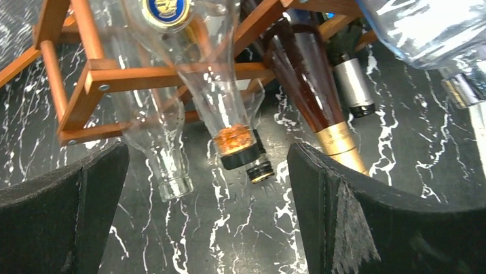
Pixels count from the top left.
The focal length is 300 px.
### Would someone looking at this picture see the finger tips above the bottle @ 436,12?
no

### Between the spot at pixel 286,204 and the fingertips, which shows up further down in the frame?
the spot at pixel 286,204

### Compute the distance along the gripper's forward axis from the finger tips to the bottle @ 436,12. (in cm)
8 centimetres

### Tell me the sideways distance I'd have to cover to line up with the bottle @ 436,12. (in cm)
14 centimetres right

